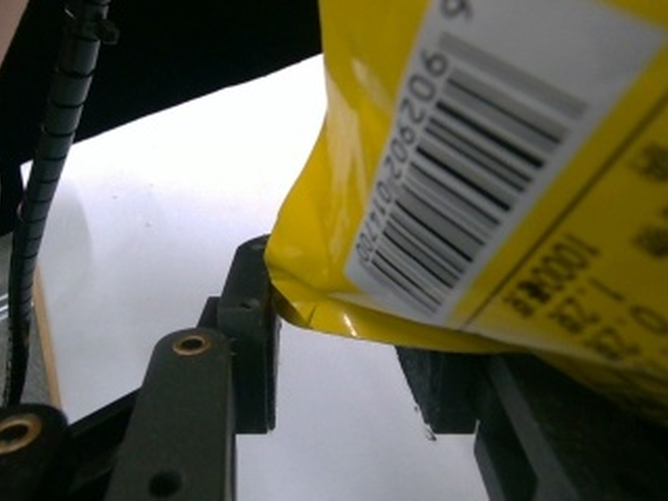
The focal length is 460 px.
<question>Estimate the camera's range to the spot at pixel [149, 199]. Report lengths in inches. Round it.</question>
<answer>About 12 in.</answer>
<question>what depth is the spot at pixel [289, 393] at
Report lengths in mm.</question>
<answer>About 207 mm.</answer>
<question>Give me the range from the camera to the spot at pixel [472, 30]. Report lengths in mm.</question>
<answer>About 42 mm.</answer>
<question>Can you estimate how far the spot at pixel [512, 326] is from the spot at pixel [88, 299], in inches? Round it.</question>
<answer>About 10 in.</answer>
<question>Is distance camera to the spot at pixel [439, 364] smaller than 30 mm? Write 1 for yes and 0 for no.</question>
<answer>0</answer>
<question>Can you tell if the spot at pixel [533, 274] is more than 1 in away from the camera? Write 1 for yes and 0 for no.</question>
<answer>1</answer>
